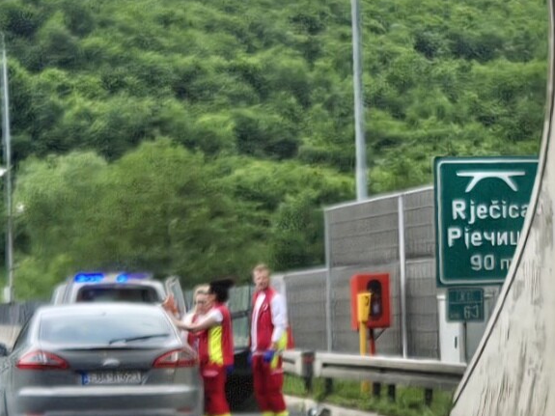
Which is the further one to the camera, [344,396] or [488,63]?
[488,63]

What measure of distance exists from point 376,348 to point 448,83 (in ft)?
157

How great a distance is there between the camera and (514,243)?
19.4 metres

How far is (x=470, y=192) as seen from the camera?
63.1ft

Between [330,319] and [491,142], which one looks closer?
[330,319]

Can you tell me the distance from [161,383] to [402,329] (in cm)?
1136

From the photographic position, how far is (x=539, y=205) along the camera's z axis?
1451cm

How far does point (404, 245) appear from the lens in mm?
25801

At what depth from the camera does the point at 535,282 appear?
1445 centimetres

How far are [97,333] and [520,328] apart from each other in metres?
3.69

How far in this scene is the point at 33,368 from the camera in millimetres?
15283

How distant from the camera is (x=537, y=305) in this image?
14359 millimetres

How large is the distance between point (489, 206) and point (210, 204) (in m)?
34.5

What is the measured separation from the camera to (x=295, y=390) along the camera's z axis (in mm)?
24567

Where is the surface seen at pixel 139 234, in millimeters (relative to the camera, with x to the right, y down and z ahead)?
(-4010, 757, 52668)

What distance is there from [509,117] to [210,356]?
58381mm

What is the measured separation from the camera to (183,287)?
52.9 m

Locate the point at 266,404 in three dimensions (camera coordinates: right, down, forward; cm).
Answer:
(-10, 185, 1700)

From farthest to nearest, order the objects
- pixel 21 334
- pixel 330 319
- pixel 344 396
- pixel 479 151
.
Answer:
pixel 479 151
pixel 330 319
pixel 344 396
pixel 21 334

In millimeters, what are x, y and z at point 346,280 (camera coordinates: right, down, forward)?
(1122, 1169, 29250)

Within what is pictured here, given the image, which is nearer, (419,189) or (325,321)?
(419,189)

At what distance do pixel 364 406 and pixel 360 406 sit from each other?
0.43 feet

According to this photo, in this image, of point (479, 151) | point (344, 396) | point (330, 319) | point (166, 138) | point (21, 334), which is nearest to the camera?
point (21, 334)
